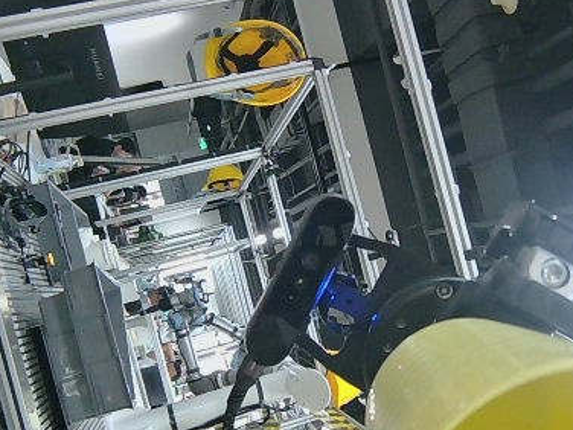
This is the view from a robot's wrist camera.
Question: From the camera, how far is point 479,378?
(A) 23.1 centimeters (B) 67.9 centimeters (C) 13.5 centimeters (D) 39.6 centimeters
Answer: C

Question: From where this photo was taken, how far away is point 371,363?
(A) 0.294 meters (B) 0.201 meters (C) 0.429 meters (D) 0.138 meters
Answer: A

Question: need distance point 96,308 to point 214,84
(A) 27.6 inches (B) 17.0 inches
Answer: A

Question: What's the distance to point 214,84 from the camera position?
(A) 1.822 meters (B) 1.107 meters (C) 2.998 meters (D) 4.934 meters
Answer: A

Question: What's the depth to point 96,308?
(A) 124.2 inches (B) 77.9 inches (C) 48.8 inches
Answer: B

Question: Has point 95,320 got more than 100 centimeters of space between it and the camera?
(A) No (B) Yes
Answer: B

